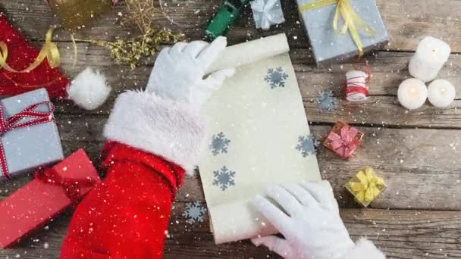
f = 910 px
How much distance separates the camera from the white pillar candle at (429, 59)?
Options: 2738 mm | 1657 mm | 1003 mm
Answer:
1657 mm
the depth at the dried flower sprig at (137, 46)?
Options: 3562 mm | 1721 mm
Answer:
1721 mm
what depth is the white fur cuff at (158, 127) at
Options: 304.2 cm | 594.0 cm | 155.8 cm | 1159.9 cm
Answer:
155.8 cm
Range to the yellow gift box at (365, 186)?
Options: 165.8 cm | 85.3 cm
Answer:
165.8 cm
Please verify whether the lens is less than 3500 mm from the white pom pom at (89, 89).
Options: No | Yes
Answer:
Yes
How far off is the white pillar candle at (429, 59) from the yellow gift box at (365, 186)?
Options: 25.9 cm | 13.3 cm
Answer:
25.9 cm
